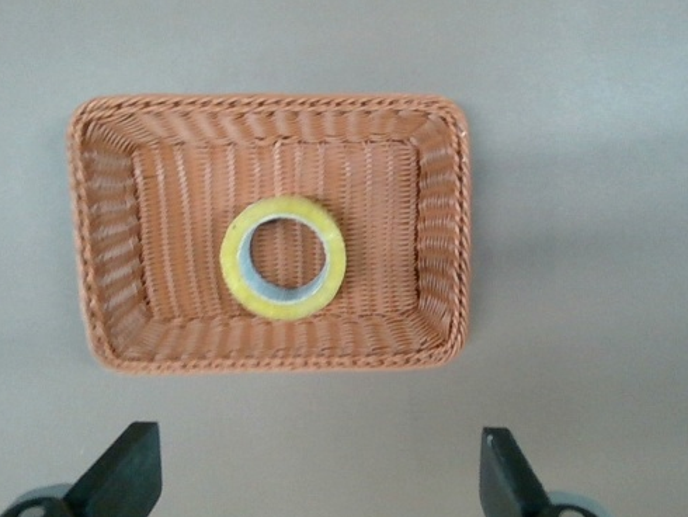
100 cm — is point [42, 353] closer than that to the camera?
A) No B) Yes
B
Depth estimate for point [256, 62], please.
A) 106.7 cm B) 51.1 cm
B
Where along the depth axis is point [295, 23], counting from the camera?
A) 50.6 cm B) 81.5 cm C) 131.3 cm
A
